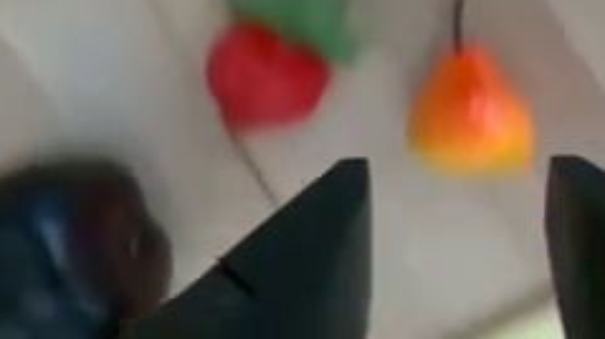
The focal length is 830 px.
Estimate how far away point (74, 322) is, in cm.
19.5
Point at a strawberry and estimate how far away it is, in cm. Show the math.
Location: (277, 51)
Edges: (209, 63), (351, 35)
Apparent span = √((351 - 209)² + (63 - 35)²) = 145 px
True span ≈ 3.6 cm
Depth = focal length × true span / apparent span = 830 × 3.6 / 145 = 20.6 cm
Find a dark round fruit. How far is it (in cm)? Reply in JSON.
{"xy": [51, 256], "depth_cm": 19.4}
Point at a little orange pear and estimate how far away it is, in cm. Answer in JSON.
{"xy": [472, 137], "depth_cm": 20.2}
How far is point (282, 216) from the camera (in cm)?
8.8
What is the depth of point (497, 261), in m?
0.232
